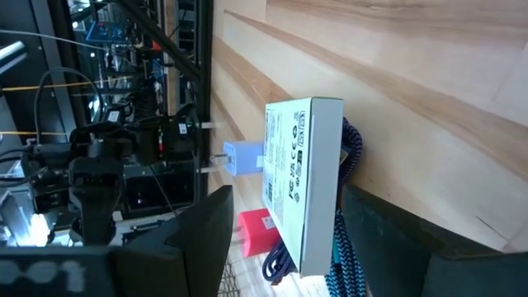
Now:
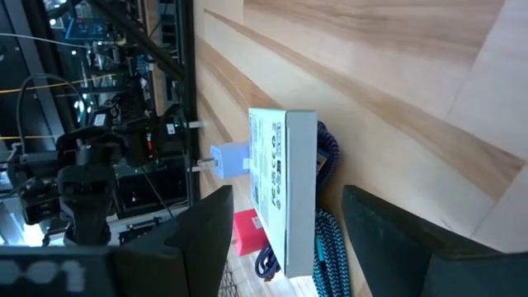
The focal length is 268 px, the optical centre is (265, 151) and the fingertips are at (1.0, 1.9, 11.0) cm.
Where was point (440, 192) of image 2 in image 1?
[478, 188]
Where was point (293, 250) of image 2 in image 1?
[309, 246]
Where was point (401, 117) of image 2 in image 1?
[434, 108]
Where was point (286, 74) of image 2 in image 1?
[308, 70]
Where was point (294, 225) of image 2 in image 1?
[312, 219]
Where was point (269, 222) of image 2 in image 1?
[283, 219]
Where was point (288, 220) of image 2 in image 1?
[307, 213]
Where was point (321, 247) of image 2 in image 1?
[337, 247]
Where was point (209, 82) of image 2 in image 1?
[224, 81]
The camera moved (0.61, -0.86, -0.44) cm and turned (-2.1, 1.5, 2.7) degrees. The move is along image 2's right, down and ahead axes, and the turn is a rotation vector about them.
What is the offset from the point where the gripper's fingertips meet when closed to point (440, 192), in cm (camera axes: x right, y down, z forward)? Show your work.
Match in image 1: (478, 188)
Lens distortion: small
With the camera's turn undone = (478, 188) rotated by (2.1, -1.5, -2.7) degrees = (467, 168)
Shift in x = 467 - 440 = 27 px
Pixels from centre = 467 - 265 = 202 px
Depth = (focal length · move right - pixels from centre · move ahead) / shift = (268 · 0.61 - 202 · (-0.44)) / 27 = (163.48 - (-88.88)) / 27 = 252.36 / 27 = 9.3 cm
Right of the camera = (x - centre x) · depth / focal length = (440 - 265) · 9.3 / 268 = 6.1 cm
Down from the camera = (y - centre y) · depth / focal length = (192 - 151) · 9.3 / 268 = 1.4 cm
From the fingertips = (right, down, depth) - fingertips = (6.1, 1.4, 9.3) - (1.0, 1.9, 11.0) = (5.1, -0.5, -1.7) cm
Is that point where the fingertips would close? no
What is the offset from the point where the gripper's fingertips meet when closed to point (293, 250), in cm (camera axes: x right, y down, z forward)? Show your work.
Match in image 1: (309, 246)
Lens distortion: small
With the camera's turn undone = (309, 246) rotated by (2.1, -1.5, -2.7) degrees = (305, 233)
Shift in y = 233 - 250 = -17 px
Pixels from centre = 233 - 151 = 82 px
Depth = (focal length · move down - pixels from centre · move ahead) / shift = (268 · (-0.86) - 82 · (-0.44)) / (-17) = (-230.48 - (-36.08)) / (-17) = -194.4 / (-17) = 11.4 cm
Right of the camera = (x - centre x) · depth / focal length = (293 - 265) · 11.4 / 268 = 1.2 cm
Down from the camera = (y - centre y) · depth / focal length = (250 - 151) · 11.4 / 268 = 4.2 cm
From the fingertips = (right, down, depth) - fingertips = (1.2, 4.2, 11.4) - (1.0, 1.9, 11.0) = (0.2, 2.3, 0.4) cm
Is that point where the fingertips would close? no
